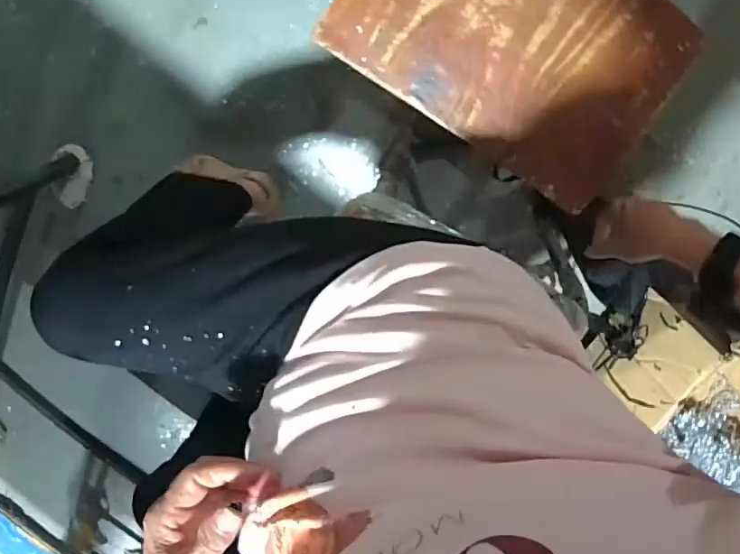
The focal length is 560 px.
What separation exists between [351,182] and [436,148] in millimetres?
159

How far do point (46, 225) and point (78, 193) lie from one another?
0.340 ft

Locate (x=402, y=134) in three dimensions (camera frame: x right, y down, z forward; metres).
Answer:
(0.050, -0.232, 0.889)

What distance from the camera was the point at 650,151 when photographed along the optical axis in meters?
0.857

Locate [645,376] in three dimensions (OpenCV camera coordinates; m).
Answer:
(0.427, 0.163, 0.788)

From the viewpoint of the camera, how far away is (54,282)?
50.0cm

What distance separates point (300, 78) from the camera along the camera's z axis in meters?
0.885

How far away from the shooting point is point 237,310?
393mm

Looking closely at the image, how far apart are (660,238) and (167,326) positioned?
41.5cm

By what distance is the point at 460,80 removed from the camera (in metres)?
0.468

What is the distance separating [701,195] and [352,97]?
0.643 m

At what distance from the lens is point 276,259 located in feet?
1.315

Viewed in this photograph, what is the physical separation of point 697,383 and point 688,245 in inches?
16.55

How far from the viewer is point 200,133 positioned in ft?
3.015

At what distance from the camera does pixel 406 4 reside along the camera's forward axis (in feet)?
1.469

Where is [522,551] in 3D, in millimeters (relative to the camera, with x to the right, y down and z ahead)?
(50, 96, 171)

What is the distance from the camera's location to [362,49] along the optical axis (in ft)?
1.533
